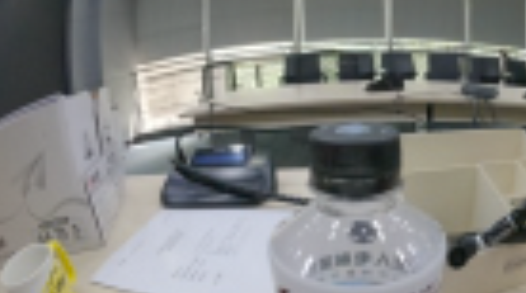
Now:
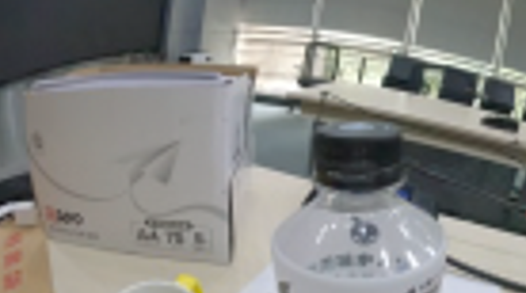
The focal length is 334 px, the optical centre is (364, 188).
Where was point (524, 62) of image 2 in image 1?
[416, 29]
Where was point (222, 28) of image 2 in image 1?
[121, 73]
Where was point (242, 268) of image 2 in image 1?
[111, 245]
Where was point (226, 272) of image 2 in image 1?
[101, 251]
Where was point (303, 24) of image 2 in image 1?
[195, 49]
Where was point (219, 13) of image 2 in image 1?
[115, 59]
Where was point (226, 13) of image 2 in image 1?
[122, 57]
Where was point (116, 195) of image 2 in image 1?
[19, 211]
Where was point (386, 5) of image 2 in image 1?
[270, 9]
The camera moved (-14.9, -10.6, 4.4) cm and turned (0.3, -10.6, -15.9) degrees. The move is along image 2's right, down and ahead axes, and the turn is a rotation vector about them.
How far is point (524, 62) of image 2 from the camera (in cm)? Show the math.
Match in image 1: (416, 29)
Lens distortion: too large to triangulate
Depth by eye: about 447.2 cm
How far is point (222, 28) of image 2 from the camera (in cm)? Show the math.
Match in image 1: (121, 73)
Lens distortion: too large to triangulate
Depth by eye: about 406.5 cm
